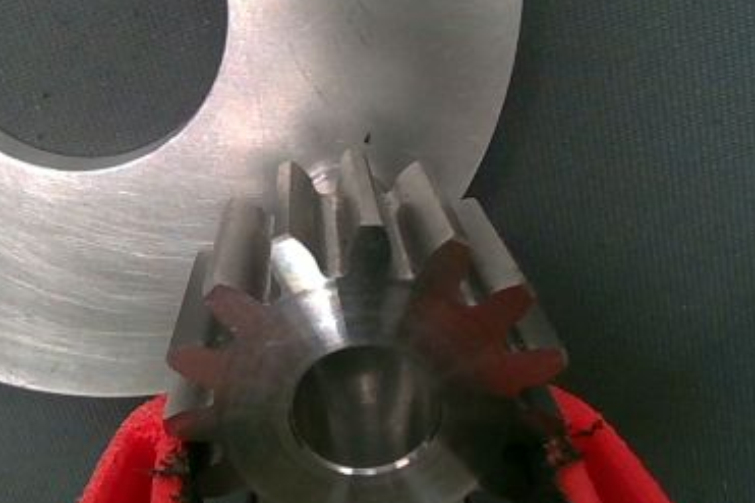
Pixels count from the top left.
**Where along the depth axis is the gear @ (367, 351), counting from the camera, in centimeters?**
About 8.0 centimeters.

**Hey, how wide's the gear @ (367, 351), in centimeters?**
About 4.0 centimeters.

